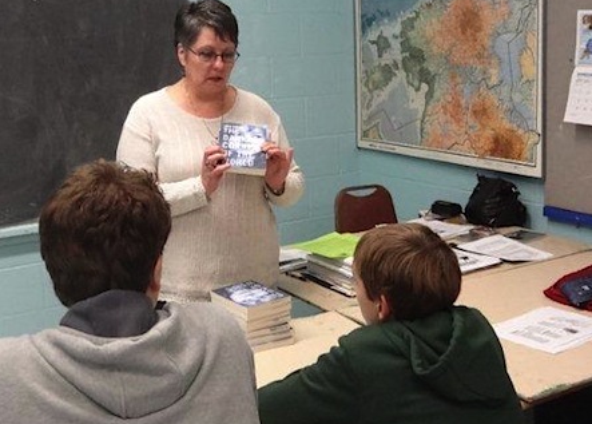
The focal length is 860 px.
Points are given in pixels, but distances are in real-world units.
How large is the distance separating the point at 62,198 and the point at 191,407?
0.37 metres

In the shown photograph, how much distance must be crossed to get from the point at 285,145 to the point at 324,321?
22.7 inches

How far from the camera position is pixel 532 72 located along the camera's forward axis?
3.39m

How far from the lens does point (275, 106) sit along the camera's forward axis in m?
4.30

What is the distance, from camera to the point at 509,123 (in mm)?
3539

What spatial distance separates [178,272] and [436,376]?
1.20 meters

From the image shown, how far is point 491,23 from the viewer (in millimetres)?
3559

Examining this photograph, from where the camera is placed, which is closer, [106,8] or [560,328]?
[560,328]

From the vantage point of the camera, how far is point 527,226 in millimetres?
3552

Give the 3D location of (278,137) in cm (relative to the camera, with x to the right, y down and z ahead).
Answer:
(-5, -23, 271)

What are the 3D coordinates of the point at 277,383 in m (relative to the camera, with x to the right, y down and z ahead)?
(-0.04, 0.35, 1.74)

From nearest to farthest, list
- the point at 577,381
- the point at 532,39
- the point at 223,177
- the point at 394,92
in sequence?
the point at 577,381 → the point at 223,177 → the point at 532,39 → the point at 394,92

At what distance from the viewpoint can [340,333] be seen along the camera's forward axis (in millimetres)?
2384

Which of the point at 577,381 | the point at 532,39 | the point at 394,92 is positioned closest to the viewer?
the point at 577,381

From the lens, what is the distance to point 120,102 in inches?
151

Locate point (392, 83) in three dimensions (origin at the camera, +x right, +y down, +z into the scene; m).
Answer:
(0.47, -0.63, 4.23)

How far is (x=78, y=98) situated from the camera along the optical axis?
374 centimetres

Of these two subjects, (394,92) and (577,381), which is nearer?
(577,381)

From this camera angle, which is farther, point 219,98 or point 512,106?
point 512,106

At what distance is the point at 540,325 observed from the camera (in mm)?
2372

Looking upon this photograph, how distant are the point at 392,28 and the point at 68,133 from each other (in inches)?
62.8

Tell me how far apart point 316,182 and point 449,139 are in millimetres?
861

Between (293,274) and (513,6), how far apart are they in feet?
4.73
